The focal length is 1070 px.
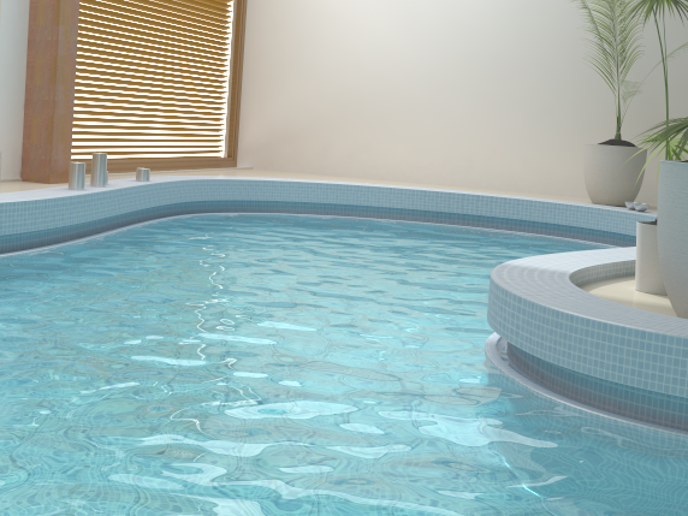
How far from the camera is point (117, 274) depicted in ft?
20.1

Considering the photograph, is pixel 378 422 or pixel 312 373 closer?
pixel 378 422

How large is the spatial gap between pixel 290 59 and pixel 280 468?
35.9 ft

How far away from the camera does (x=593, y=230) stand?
9.96 metres

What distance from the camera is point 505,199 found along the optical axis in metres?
10.4

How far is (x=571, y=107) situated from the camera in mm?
12437

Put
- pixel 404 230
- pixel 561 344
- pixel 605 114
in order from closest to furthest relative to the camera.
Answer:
pixel 561 344, pixel 404 230, pixel 605 114

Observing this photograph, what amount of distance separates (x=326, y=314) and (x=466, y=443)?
208 centimetres

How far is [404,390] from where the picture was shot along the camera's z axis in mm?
3960

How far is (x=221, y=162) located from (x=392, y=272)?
268 inches

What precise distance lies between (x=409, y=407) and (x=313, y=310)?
5.77ft

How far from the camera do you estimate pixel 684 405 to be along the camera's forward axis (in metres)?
3.69

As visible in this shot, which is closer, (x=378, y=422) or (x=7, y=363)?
(x=378, y=422)

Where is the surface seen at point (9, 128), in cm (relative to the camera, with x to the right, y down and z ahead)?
(-280, -109, 887)

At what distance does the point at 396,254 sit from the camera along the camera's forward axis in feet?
26.2

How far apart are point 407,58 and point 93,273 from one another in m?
7.67

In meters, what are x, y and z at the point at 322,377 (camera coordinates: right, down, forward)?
(-0.08, 0.45, 4.07)

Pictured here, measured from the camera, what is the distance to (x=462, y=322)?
5.39 metres

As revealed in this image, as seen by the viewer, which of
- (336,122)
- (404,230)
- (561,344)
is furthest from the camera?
(336,122)

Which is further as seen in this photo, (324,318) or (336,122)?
(336,122)

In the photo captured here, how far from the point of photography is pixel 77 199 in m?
7.32

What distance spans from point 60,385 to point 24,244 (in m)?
3.41

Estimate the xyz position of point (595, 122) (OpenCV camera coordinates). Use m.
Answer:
(2.94, -1.59, 12.37)
